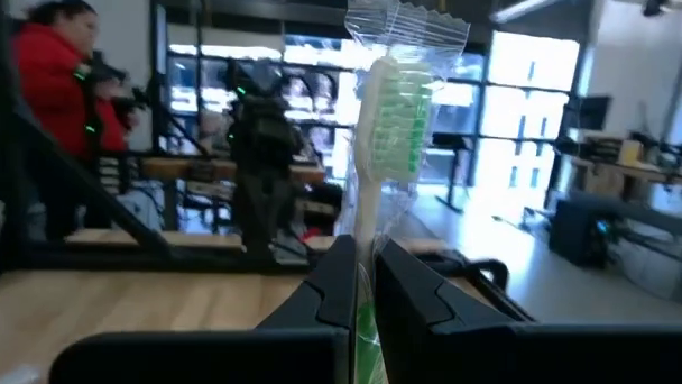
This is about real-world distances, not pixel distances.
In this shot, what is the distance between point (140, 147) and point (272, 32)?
8.903 ft

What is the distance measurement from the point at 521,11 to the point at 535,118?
1235mm

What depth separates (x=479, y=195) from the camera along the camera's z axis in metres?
4.38

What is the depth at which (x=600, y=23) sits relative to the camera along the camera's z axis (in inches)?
166.00

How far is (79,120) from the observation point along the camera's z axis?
1.51m

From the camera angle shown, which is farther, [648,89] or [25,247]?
[648,89]

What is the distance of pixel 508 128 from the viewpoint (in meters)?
4.51

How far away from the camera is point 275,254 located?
60.6 centimetres

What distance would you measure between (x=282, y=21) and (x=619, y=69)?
154.24 inches

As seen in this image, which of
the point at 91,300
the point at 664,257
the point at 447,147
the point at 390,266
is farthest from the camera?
the point at 447,147

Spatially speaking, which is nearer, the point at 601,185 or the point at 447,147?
the point at 601,185

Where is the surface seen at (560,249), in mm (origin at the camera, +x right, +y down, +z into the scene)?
(1759, 464, 2949)

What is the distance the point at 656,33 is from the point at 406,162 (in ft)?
18.79

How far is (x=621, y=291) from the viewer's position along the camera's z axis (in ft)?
7.87

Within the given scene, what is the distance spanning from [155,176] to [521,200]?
13.050 feet

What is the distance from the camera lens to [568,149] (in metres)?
3.46

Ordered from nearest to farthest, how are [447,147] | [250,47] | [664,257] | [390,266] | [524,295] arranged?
[390,266] < [524,295] < [664,257] < [250,47] < [447,147]

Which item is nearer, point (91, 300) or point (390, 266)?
point (390, 266)

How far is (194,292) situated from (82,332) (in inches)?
5.51

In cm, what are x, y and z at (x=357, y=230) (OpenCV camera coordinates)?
(0.4, 1.1, 10.1)

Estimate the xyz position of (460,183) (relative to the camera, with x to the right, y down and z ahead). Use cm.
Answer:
(148.0, -10.5, 456.7)

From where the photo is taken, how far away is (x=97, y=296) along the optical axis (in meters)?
0.48

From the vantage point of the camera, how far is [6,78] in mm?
478
